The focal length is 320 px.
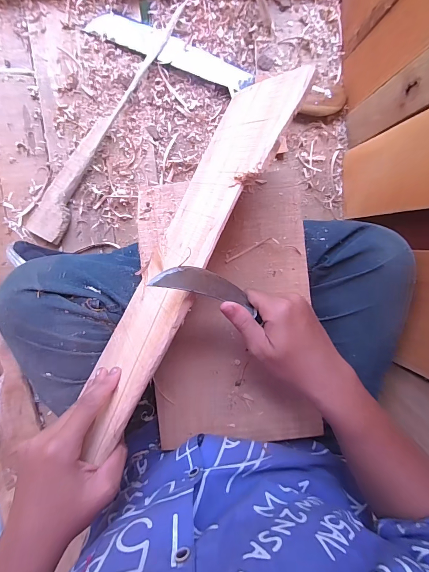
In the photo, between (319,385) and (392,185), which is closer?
(319,385)

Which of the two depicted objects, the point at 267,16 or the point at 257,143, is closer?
the point at 257,143

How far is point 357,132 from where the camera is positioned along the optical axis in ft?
1.740

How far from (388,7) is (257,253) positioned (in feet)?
1.230

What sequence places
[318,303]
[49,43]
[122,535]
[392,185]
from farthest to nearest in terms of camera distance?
[49,43], [392,185], [318,303], [122,535]

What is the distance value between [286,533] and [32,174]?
59.9cm

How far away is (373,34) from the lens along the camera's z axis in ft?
1.510

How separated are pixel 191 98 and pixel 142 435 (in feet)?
1.752

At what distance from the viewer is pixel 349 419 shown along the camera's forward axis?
28.9 centimetres

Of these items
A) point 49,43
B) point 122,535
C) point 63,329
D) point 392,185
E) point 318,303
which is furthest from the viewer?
point 49,43

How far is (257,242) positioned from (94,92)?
0.391 metres

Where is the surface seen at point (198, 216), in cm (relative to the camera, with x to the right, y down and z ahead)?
(-1.6, -6.9, 31.5)

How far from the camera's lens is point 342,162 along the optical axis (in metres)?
0.569

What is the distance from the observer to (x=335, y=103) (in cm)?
52.8

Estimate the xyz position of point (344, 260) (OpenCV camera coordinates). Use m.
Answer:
(0.159, -0.031, 0.387)

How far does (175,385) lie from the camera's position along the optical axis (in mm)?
395

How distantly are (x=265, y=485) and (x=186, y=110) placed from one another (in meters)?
0.554

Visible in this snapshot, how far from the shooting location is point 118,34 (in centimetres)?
51.0

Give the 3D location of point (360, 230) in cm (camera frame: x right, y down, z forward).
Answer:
(18.2, -6.9, 39.5)

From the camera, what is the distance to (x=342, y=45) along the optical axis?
54.2cm

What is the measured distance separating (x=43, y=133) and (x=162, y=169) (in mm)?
202

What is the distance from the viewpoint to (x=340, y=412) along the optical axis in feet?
0.945

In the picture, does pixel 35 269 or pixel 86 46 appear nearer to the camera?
pixel 35 269
